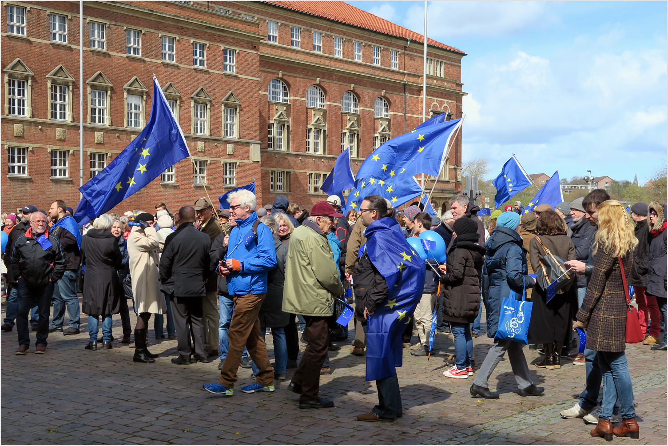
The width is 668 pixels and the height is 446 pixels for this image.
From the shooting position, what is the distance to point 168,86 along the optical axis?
131 ft

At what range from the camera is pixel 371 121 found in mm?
56344

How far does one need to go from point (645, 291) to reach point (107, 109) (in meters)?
34.1

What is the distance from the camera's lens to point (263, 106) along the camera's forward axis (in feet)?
159

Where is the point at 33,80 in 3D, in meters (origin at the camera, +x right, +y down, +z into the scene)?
(-16.67, -7.91, 34.28)

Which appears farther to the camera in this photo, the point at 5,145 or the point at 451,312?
the point at 5,145

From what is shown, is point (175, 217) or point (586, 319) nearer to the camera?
point (586, 319)

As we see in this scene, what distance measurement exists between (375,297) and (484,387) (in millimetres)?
1973

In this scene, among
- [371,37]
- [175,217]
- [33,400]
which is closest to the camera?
[33,400]

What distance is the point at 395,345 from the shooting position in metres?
6.00

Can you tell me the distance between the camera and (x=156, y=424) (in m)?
5.84

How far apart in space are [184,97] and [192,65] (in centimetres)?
219

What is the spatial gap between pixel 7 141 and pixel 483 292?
101ft

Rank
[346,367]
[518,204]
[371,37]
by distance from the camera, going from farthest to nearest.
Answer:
[371,37]
[518,204]
[346,367]

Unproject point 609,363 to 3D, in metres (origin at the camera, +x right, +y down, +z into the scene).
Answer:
(2.49, 1.27, 5.59)

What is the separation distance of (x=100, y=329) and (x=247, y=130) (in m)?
34.7

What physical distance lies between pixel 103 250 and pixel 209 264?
1.92m

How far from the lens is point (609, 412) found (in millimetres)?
5543

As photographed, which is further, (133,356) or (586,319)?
(133,356)

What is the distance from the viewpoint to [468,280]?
752cm

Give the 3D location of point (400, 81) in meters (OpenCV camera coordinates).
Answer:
(6.32, -13.33, 58.34)

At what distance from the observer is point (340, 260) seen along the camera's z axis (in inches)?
388

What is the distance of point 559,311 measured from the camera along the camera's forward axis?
7922 mm
